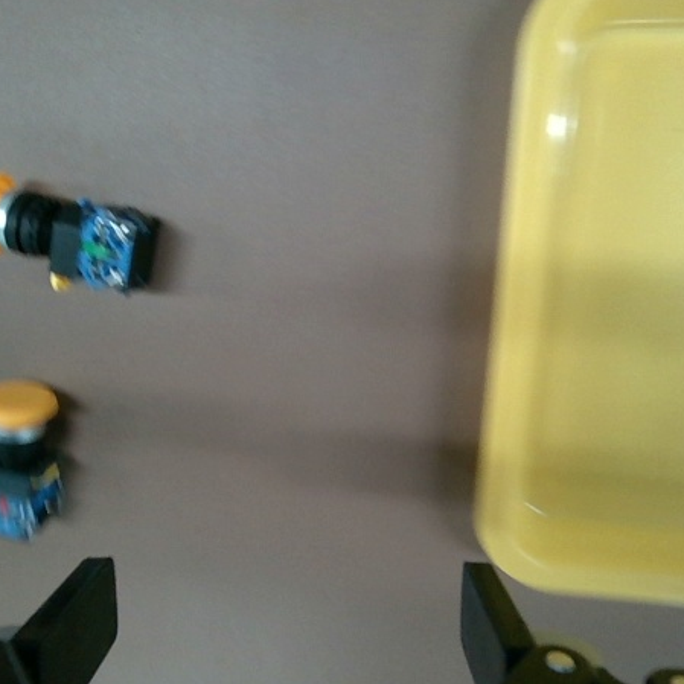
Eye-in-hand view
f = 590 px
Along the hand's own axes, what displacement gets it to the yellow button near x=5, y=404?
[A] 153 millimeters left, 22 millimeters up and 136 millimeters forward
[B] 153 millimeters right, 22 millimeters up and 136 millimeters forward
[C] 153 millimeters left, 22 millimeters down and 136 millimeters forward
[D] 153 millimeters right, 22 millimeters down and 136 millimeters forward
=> [A] 153 millimeters left, 22 millimeters up and 136 millimeters forward
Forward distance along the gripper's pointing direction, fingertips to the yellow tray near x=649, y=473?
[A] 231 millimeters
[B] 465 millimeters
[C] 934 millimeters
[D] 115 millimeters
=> [D] 115 millimeters
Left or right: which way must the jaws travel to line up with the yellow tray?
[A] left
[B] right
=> [B] right
